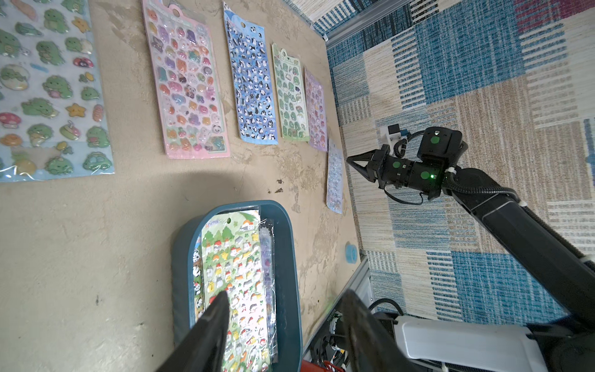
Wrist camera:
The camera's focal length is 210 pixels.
Operator: How far are the pincers' tips from the teal storage box at (286, 257) in inches?
Robot: 9.1
Operator: How far forward, along the gripper's axis, is the green multicolour sheet at (238, 273) from the tips of the jaws in inches?
Robot: 5.5
Operator: Lateral offset direction of the green multicolour sheet at (238, 273) relative to the TCP: left or right?
Robot: left
